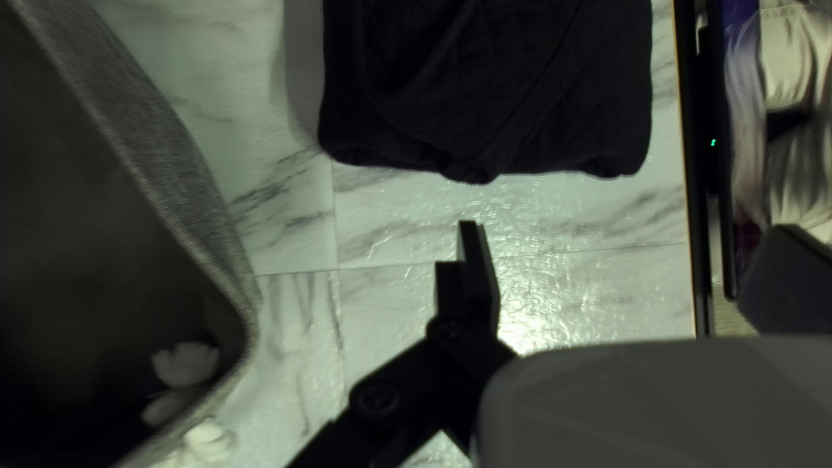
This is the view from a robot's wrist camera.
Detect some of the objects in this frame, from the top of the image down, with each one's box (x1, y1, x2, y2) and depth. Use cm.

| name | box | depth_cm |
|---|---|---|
| black quilted fabric | [318, 0, 652, 184] | 25.7 |
| gray fabric basket | [0, 0, 262, 468] | 30.0 |
| black flat monitor | [699, 0, 832, 299] | 42.6 |

